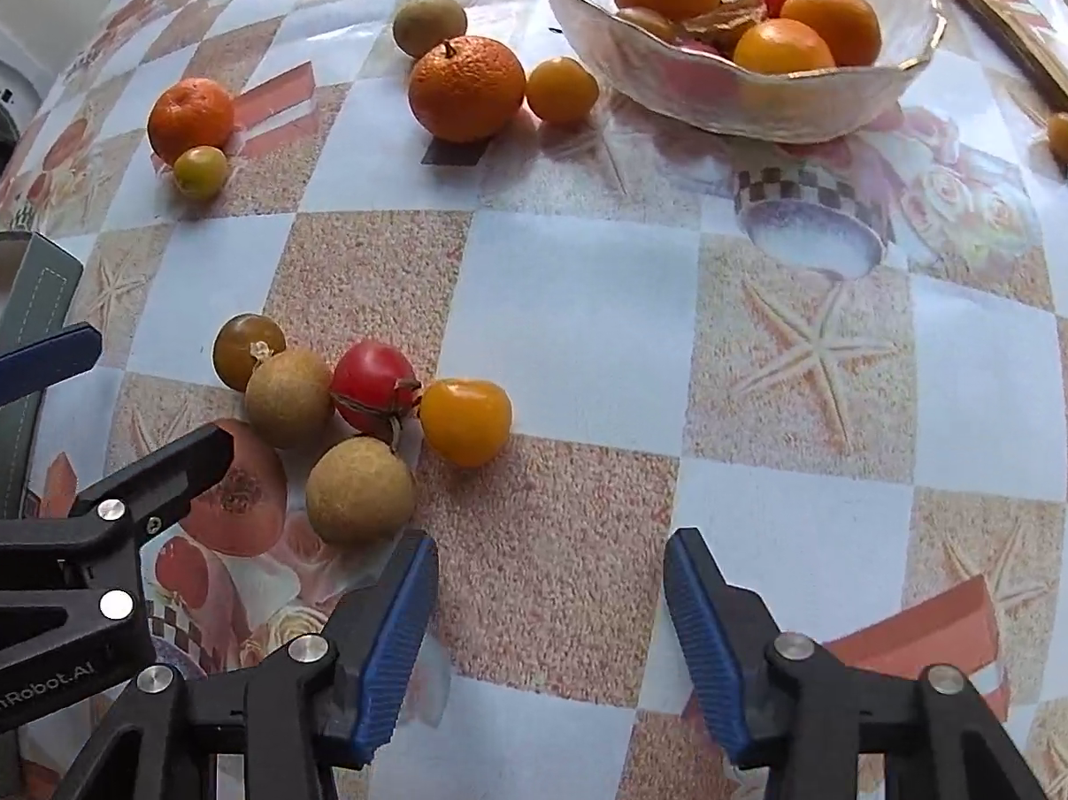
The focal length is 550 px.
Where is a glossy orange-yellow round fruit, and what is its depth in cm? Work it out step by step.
Location: (465, 419)
Edge pixels: (420, 423), (510, 423)
Span in the image = 510 − 420 = 90 px
Physical span ≈ 2.1 cm
Distance from the camera = focal length × physical span ÷ span in the image = 550 × 2.1 ÷ 90 = 12.8 cm
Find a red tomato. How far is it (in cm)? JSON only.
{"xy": [372, 387], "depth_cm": 12.6}
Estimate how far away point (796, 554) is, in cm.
12.2
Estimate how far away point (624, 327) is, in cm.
14.1
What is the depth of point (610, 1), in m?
0.16
